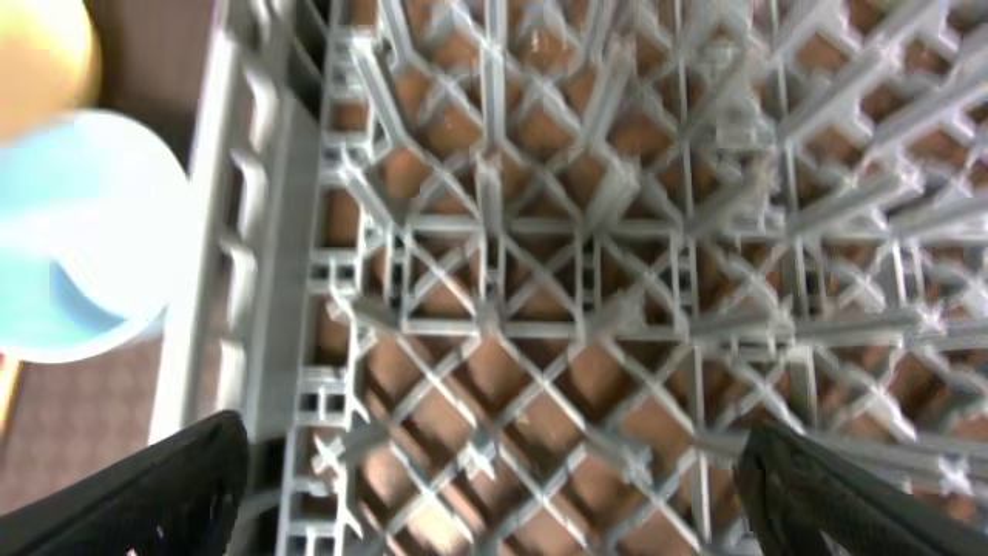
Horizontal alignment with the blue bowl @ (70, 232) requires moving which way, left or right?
The blue bowl @ (70, 232) is positioned to the gripper's left.
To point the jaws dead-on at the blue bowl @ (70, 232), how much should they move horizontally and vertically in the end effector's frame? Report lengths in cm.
The in-plane displacement from the gripper axis to the blue bowl @ (70, 232) amounts to 23.3 cm to the left and 2.1 cm down.
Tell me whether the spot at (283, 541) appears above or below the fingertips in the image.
The spot at (283, 541) appears below the fingertips in the image.
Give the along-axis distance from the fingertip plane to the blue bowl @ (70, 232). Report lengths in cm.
Counting only the direction the gripper points, the blue bowl @ (70, 232) is ahead of the jaw tips by 18.6 cm.
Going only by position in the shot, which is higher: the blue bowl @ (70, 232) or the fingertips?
In the shot, the blue bowl @ (70, 232) appears higher than the fingertips.
